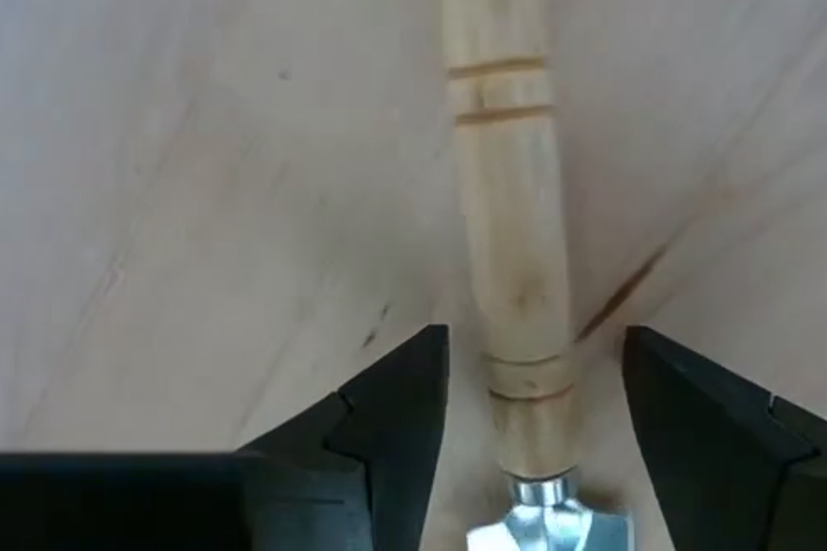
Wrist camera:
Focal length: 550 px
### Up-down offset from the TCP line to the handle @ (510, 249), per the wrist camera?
up 22 millimetres

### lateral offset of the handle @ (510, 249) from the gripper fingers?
left 5 millimetres

